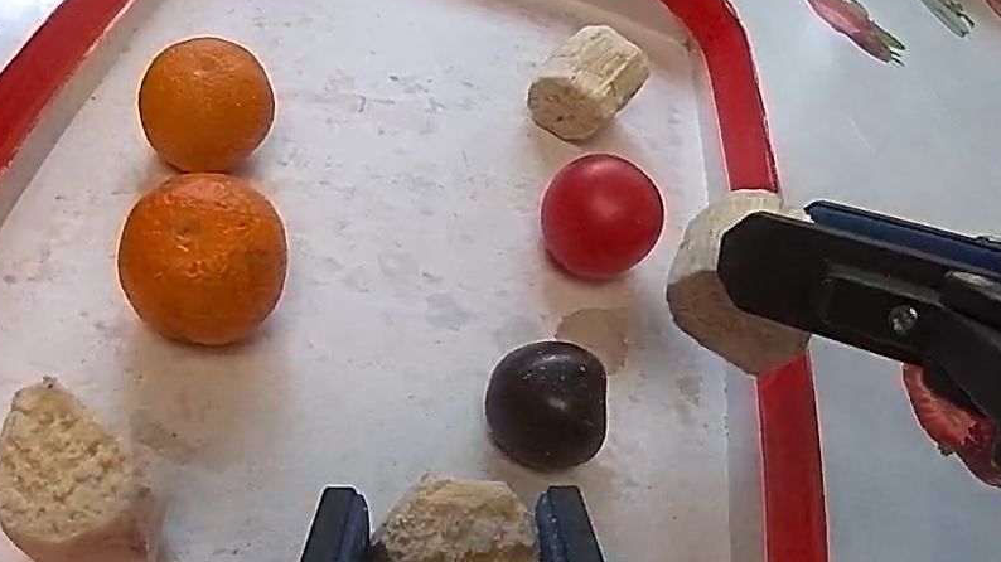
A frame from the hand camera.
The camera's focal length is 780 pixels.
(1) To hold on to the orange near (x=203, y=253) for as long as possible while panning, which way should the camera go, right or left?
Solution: left
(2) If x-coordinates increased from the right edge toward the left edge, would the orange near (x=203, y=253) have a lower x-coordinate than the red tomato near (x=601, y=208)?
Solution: no
